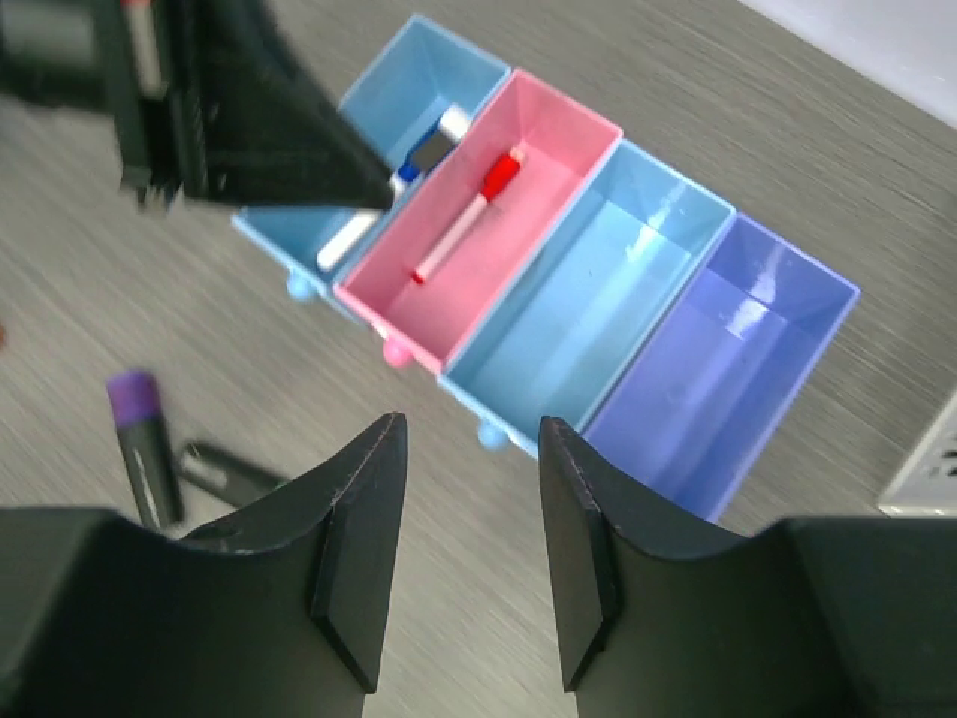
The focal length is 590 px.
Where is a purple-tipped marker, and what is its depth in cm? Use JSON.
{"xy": [135, 392], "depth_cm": 37.7}
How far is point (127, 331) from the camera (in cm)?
40.0
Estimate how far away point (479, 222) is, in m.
0.391
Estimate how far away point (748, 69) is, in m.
0.401
